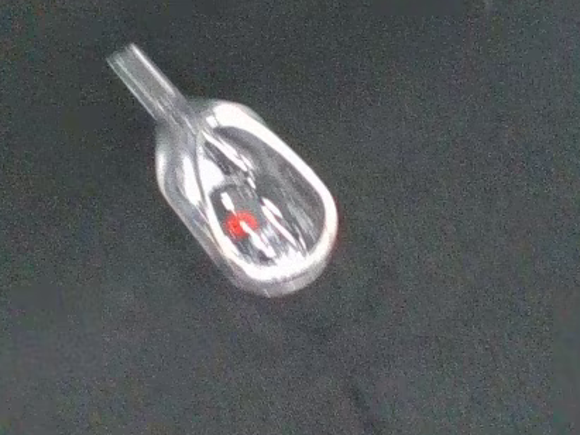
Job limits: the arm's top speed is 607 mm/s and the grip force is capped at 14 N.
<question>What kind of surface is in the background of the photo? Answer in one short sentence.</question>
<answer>The background is a plain, dark grey or black surface.</answer>
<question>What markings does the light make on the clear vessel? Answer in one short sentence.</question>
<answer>The light makes bright white streaks and a glare along its rim.</answer>
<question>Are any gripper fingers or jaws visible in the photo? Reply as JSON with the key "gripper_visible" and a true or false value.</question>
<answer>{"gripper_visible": false}</answer>
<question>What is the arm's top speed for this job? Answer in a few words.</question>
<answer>607 mm/s</answer>
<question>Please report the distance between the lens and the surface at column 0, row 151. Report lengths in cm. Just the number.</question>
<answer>27.3</answer>
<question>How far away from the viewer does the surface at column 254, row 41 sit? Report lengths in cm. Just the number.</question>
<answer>30.5</answer>
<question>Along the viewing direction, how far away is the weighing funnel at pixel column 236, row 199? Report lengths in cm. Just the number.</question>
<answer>25.3</answer>
